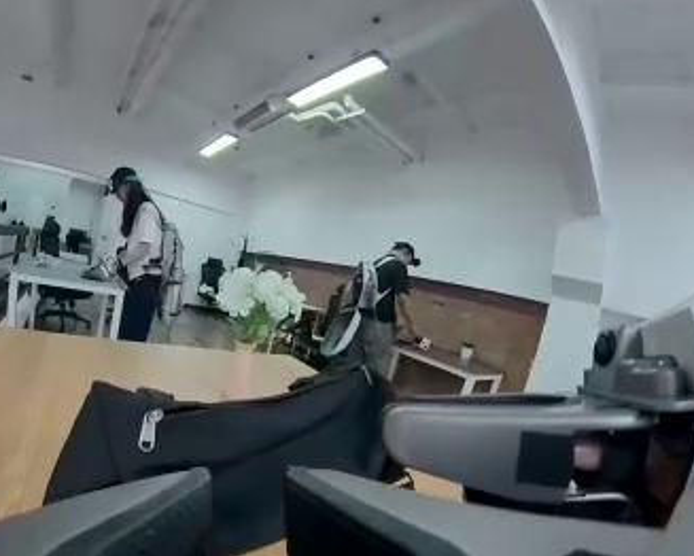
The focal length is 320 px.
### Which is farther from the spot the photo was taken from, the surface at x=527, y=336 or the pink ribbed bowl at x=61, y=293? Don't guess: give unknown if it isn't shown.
unknown

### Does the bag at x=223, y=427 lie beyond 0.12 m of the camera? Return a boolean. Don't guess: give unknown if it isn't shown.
True

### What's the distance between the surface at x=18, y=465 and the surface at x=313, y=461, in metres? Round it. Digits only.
0.4

